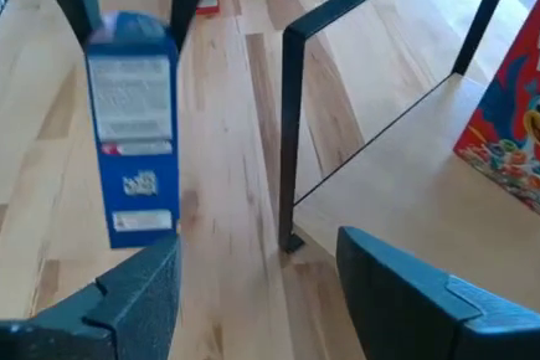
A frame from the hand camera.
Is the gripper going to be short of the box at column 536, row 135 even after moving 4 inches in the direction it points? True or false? True
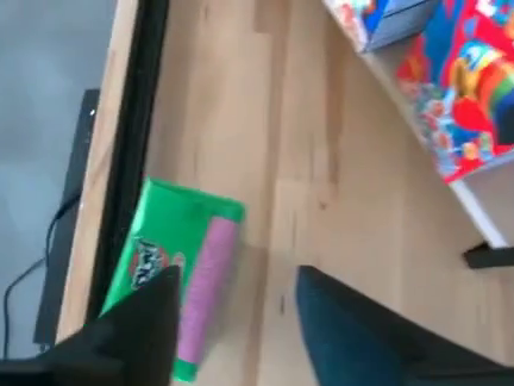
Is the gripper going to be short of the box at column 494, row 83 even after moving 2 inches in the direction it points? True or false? True
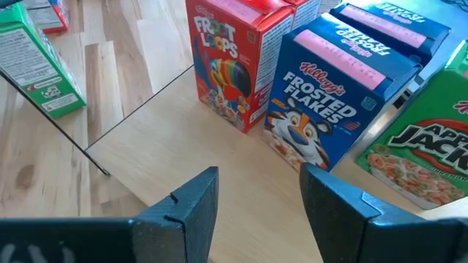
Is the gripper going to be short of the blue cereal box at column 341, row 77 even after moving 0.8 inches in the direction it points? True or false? True
